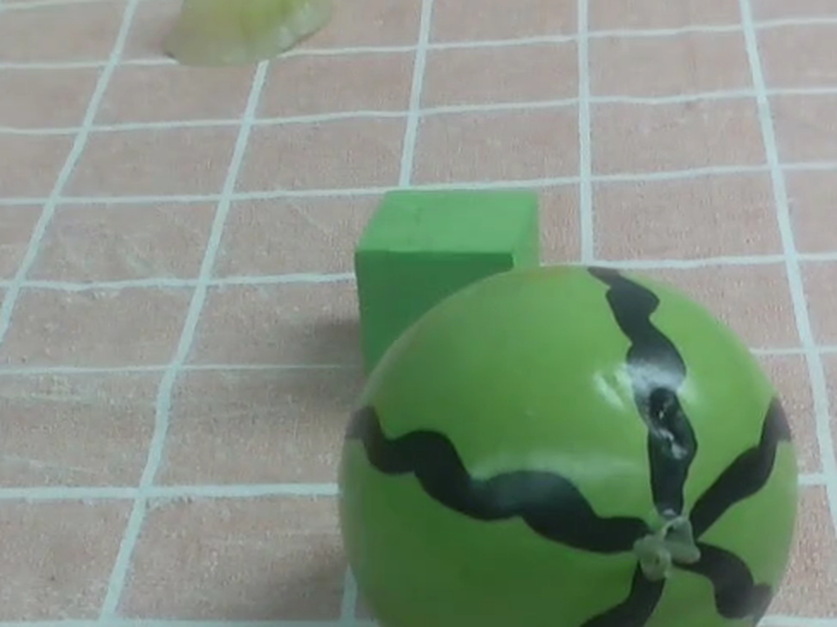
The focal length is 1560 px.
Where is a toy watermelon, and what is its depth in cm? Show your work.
Position in the image: (569, 442)
Edge pixels: (341, 493), (796, 493)
Apparent size = 796 − 341 = 455 px
Physical size ≈ 7.4 cm
Distance from the camera = focal length × physical size / apparent size = 1560 × 7.4 / 455 = 25.4 cm
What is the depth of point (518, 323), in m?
0.24
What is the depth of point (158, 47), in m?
0.49
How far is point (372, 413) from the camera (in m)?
0.26
